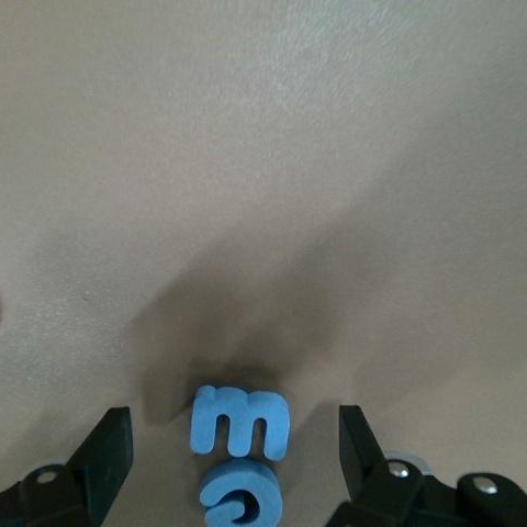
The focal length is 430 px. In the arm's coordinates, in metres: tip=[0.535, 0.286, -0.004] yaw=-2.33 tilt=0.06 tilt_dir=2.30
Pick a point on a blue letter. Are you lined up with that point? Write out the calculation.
Blue letter: pixel (244, 408)
Spot straight below the gripper: (234, 419)
Error right in the picture ≈ 0.004 m
Error up in the picture ≈ 0.009 m
Picture right, in the arm's axes = (cos(yaw), sin(yaw)) = (cos(-2.33), sin(-2.33)) = (-0.688, -0.725)
Picture up, in the arm's axes = (-sin(yaw), cos(yaw)) = (0.725, -0.688)
Move = error right * picture right + error up * picture up = 0.004 * (-0.688, -0.725) + 0.009 * (0.725, -0.688) = (0.004, -0.009) m
Goal = tip + move = (0.535, 0.286) + (0.004, -0.009) = (0.539, 0.277) m
Length of the move = sqrt(0.004^2 + (-0.009)^2) = 0.010 m
Lined up (within 0.02 m)? 0.010 < 0.02, so yes
